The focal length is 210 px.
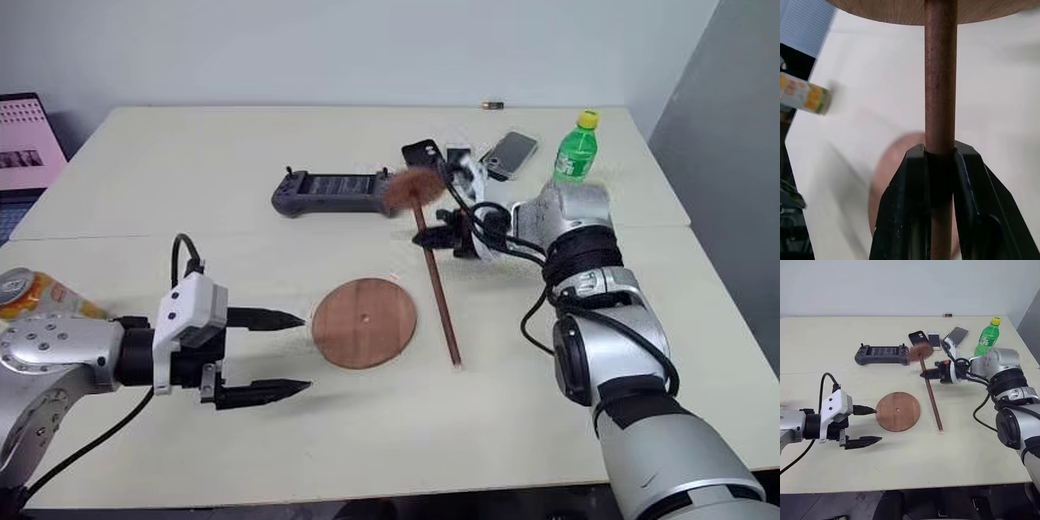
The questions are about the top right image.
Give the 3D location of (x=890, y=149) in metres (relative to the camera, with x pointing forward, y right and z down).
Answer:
(0.258, -0.023, 0.023)

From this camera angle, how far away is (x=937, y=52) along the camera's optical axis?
76 millimetres

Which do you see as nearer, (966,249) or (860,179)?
(966,249)

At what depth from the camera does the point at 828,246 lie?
12.97 inches

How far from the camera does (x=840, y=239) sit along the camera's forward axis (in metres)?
0.309

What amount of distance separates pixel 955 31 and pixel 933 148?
4.4cm

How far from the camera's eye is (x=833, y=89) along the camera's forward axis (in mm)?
470

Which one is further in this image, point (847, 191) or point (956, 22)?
point (847, 191)

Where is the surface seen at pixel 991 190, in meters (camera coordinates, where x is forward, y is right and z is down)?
(0.064, 0.025, 0.019)

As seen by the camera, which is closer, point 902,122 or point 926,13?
point 926,13

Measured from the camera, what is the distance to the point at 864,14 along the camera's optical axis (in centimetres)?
10.7

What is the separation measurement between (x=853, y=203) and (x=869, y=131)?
0.349 feet

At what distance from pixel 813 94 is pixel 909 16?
42.0 centimetres

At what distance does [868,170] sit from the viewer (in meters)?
0.300

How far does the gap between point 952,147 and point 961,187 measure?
18 millimetres

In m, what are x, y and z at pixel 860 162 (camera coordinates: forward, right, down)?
(0.320, -0.075, 0.048)

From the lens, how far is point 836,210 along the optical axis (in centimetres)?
33.6

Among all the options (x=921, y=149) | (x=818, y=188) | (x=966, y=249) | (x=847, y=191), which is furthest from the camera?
(x=818, y=188)

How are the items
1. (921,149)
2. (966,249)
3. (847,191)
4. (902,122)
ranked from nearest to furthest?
(966,249), (921,149), (902,122), (847,191)

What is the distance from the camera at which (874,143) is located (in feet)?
0.996

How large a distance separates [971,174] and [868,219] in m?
0.240

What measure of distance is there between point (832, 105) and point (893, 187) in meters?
0.425

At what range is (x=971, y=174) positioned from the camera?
6.9 centimetres
